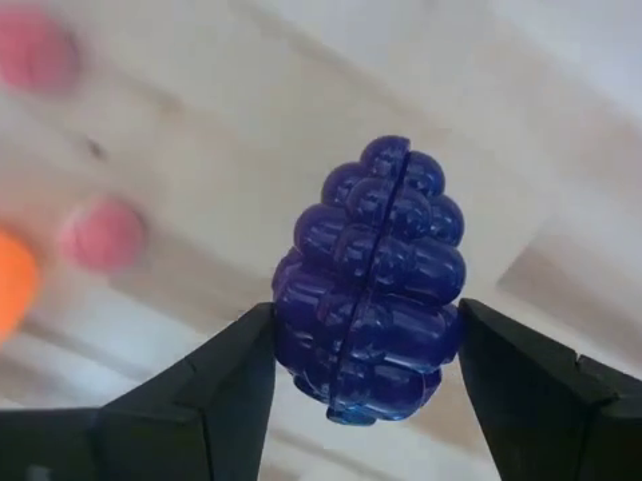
### If I'm looking through this camera, how far away is point (277, 194)?
0.179 meters.

### What depth would a depth sensor at the camera report for point (32, 370)?
0.211 meters.

### Depth estimate for point (115, 301), please.
0.197 meters.

### How far away from the viewer does point (606, 167) sit?
0.176 meters.

### What is the distance between the camera and point (332, 390)?
0.090 meters.

### From this vantage point, how far off is point (11, 152)?
0.171 meters.

### Depth estimate for point (434, 115), please.
0.167 meters.

